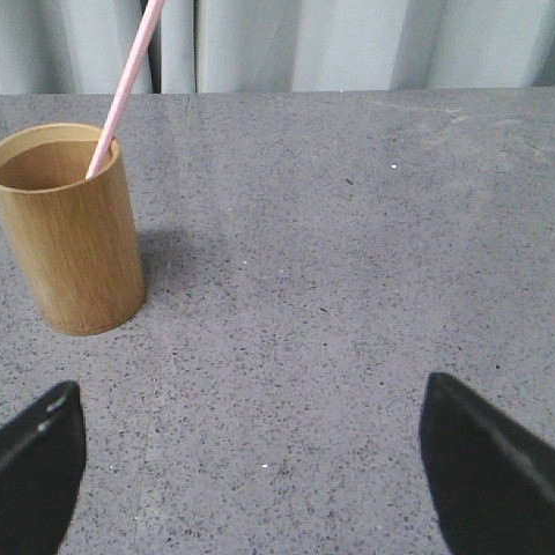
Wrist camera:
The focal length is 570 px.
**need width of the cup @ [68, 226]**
Approximately 7.6 centimeters.

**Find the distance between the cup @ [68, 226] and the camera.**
Approximately 34.0 centimeters.

